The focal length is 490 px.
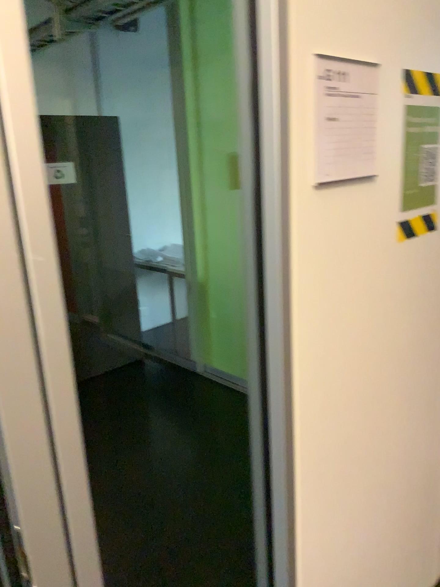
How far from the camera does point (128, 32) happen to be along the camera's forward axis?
416cm

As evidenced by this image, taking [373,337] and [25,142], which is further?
[373,337]

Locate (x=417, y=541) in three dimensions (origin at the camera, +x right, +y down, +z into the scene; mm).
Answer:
(614, 788, 1516)

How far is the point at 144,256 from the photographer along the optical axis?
4.46 metres

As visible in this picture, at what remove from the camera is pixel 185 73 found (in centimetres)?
318

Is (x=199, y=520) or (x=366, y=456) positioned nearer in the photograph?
(x=366, y=456)

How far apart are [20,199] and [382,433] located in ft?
3.47

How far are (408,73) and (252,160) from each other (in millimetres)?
463

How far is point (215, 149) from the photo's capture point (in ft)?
10.4

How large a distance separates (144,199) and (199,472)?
8.84ft

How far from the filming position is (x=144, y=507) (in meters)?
2.28

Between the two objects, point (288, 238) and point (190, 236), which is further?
point (190, 236)

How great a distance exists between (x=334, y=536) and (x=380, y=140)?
0.90 m

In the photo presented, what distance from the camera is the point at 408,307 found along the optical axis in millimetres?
1225

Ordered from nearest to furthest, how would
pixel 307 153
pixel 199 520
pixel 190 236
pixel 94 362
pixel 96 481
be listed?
pixel 307 153 < pixel 199 520 < pixel 96 481 < pixel 190 236 < pixel 94 362

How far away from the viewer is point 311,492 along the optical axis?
1.04 metres

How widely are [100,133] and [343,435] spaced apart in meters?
3.00

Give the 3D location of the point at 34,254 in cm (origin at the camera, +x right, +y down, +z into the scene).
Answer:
(-20, -4, 54)

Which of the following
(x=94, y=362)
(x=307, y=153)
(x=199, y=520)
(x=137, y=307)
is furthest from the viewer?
(x=137, y=307)

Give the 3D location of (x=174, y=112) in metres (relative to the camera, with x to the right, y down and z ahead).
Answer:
(-0.31, -1.19, 3.34)

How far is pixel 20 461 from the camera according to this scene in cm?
57

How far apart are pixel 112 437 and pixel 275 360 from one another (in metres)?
2.21

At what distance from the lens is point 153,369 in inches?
151
